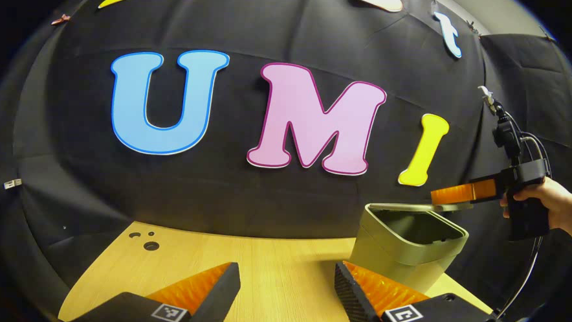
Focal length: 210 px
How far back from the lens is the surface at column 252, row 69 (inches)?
17.6 inches
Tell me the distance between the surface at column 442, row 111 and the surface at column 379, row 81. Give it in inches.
12.3 inches
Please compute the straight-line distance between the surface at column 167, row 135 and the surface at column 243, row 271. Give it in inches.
17.6 inches
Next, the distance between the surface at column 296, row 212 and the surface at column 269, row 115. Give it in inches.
13.4 inches
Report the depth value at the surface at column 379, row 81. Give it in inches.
20.4 inches
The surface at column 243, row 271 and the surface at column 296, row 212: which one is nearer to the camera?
the surface at column 243, row 271
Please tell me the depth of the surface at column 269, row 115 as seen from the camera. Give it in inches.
19.3 inches
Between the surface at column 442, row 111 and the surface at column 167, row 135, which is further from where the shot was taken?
the surface at column 442, row 111
